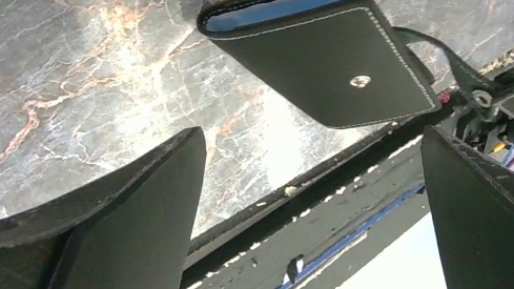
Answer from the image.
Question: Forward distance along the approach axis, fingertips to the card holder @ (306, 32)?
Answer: That'd be 4.4 centimetres.

